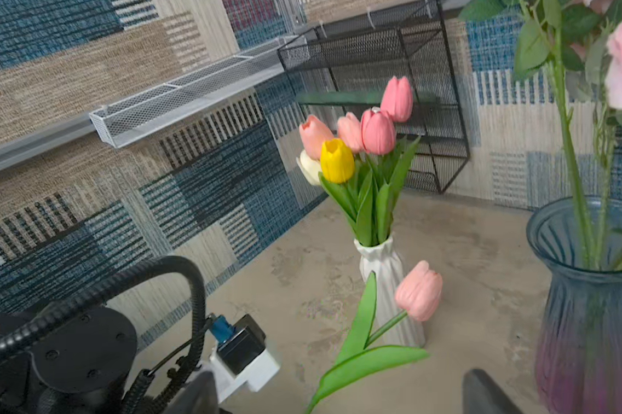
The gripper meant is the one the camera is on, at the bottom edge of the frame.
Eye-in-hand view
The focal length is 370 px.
Along the gripper's pointing direction, how far is the fingertip plane from the yellow tulip @ x=338, y=158, in centimetres?
approximately 27.3 cm
How much approach distance remains between the fingertips and the white vase, in centimetres?
approximately 30.5 cm
Would a 39 cm advance of the TCP along its approach vector fall short of the pink tulip @ x=418, y=295? Answer yes or no.
no
Hey, is the hand aimed at the yellow tulip @ x=338, y=158 to within about 3 cm? Answer yes or no.
no
Tell me the sideways offset of the white vase relative to the end effector. Answer in centimetres.
right by 4.6 cm
The pink tulip @ x=418, y=295, left or right of the fingertips, and how much, in centimetres?
right by 6.9 cm
